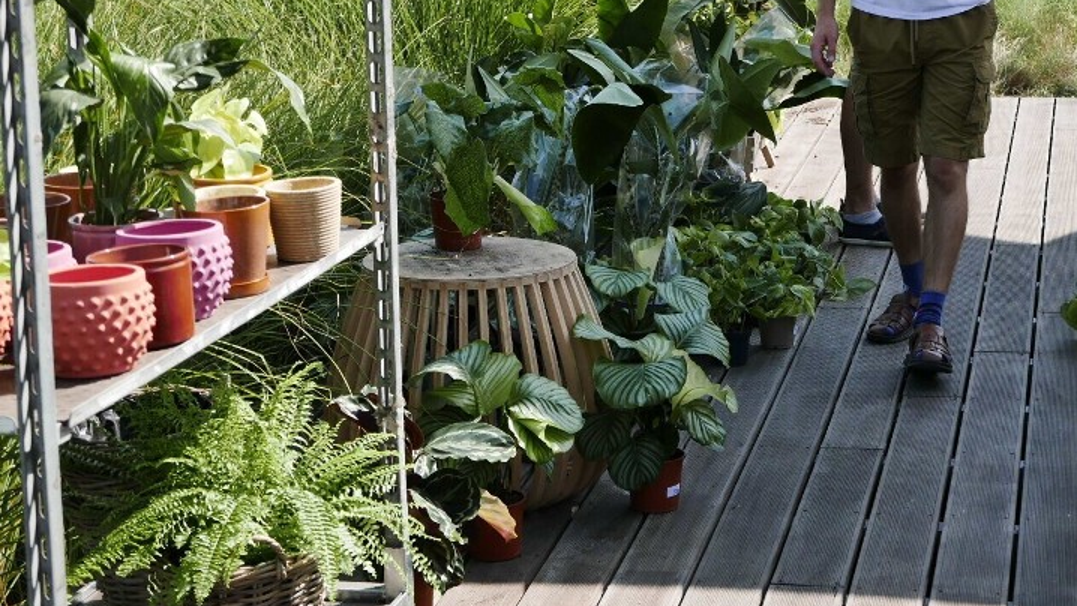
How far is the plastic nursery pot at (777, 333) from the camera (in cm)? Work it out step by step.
Endpoints: (758, 329), (795, 329)
True span ≈ 10.2 cm
Span in the image = 795 - 758 = 37 px
Focal length ≈ 1610 px
Distance = focal length × true span / span in the image = 1610 × 10.2 / 37 = 443.8 cm
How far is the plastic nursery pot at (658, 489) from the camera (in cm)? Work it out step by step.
Endpoints: (631, 507), (684, 456)
True span ≈ 15.8 cm
Span in the image = √((684 - 631)² + (507 - 456)²) = 74 px
Distance = focal length × true span / span in the image = 1610 × 15.8 / 74 = 343.8 cm
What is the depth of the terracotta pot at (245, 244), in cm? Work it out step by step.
Endpoints: (229, 185), (229, 298)
True span ≈ 16.8 cm
Span in the image = 298 - 185 = 113 px
Distance = focal length × true span / span in the image = 1610 × 16.8 / 113 = 239.4 cm
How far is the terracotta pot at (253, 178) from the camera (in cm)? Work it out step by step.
Endpoints: (194, 178), (273, 176)
True span ≈ 12.9 cm
Span in the image = √((273 - 194)² + (178 - 176)²) = 79 px
Distance = focal length × true span / span in the image = 1610 × 12.9 / 79 = 262.9 cm
